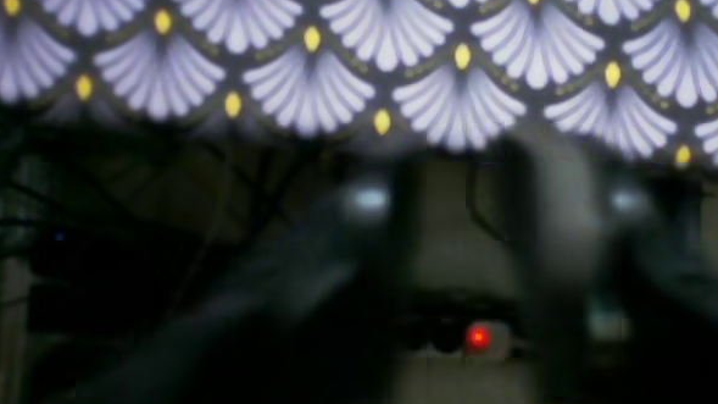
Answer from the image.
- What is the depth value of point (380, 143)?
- about 6.9 inches
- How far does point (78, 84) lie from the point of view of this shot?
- about 7.5 inches
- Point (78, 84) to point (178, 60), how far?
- about 1.1 inches
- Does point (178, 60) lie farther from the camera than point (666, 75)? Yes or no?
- yes
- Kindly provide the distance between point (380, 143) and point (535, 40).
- about 1.9 inches
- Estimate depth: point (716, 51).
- about 6.1 inches
